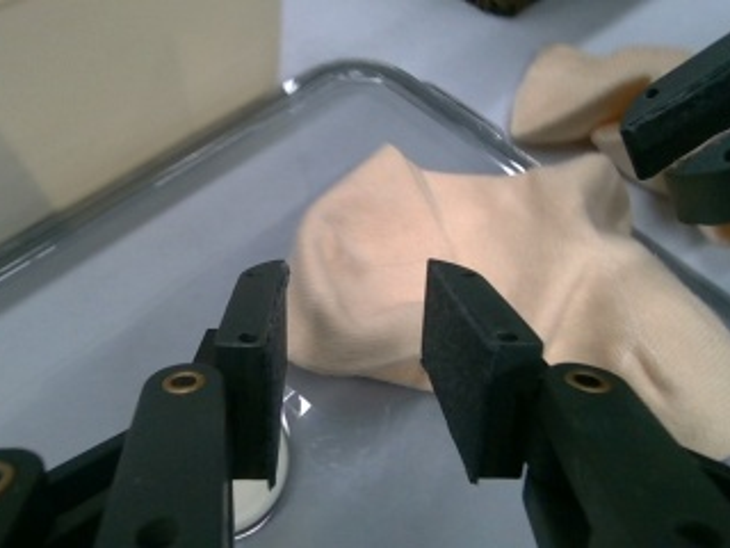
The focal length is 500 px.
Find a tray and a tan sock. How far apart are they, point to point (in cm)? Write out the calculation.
Tray: pixel (7, 361), depth ≈ 14.8 cm
Tan sock: pixel (532, 227), depth ≈ 14.4 cm
Gap across the image ≈ 16.1 cm
Depth gap = 14.8 − 14.4 = 0.4 cm
Straight-line distance = √(gap across the image² + depth gap²) = √(16.1² + 0.4²) = 16.1 cm
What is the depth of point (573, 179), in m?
0.142
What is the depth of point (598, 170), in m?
0.141
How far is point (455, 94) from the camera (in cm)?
20.7
